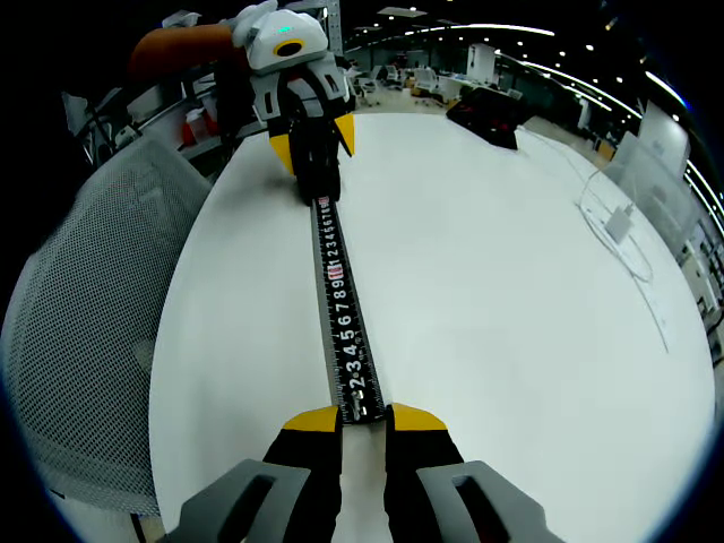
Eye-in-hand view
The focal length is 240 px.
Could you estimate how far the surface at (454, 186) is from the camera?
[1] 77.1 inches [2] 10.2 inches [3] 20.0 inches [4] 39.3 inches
[2]
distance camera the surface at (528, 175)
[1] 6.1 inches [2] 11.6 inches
[2]
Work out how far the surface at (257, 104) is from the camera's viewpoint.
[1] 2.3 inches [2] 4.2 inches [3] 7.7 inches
[3]
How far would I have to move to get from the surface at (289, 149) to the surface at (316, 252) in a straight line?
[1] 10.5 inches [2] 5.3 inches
[2]
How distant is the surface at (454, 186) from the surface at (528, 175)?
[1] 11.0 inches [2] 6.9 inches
[2]
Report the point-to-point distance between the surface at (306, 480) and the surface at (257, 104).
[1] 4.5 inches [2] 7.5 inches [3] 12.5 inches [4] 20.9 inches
[3]
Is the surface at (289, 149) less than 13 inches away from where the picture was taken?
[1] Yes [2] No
[1]
